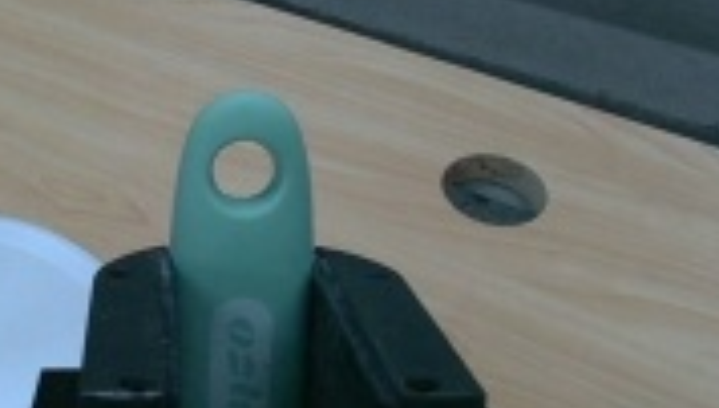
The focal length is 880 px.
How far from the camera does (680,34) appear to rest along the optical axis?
175.7 centimetres

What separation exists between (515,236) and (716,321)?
8.8cm

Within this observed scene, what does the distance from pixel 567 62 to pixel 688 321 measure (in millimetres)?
1309

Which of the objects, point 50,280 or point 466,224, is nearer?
point 50,280

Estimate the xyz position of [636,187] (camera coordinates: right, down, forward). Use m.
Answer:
(0.129, -0.006, 0.464)

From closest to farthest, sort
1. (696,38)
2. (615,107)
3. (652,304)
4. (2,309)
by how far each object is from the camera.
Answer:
(2,309) < (652,304) < (615,107) < (696,38)

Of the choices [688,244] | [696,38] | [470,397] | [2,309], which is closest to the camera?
[470,397]

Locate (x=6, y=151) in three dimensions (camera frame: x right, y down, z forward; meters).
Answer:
(-0.181, -0.028, 0.430)

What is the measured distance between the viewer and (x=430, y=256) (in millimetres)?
415

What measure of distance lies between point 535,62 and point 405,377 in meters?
1.624

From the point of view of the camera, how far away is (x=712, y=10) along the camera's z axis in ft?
5.984

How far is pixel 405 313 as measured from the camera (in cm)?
9.2

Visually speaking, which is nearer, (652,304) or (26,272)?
(26,272)

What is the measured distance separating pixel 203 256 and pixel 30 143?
0.372 meters

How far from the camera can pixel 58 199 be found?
0.410 m

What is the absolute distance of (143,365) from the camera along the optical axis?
0.076m

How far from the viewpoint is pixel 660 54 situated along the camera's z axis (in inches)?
67.36

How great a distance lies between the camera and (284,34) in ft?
1.729

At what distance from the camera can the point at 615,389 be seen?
1.235 feet

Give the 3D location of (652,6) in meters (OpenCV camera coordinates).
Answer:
(0.526, -0.363, 1.820)

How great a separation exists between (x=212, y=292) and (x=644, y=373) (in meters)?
0.319

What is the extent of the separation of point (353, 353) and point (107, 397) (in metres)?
0.026

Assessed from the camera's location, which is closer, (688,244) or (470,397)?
(470,397)
